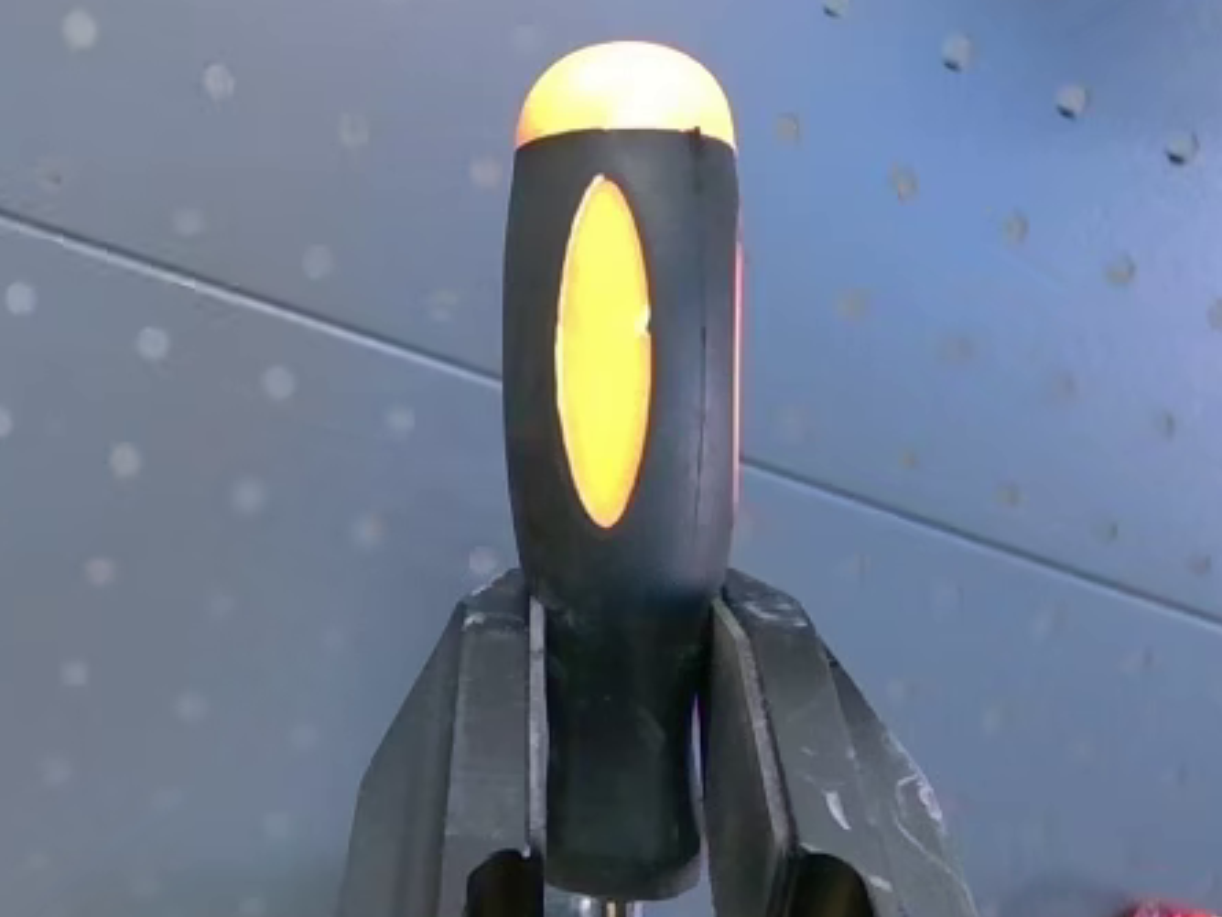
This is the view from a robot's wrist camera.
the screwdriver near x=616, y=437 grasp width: 0.9 in
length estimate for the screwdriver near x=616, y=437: 3.5 in
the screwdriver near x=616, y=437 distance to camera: 4.2 in
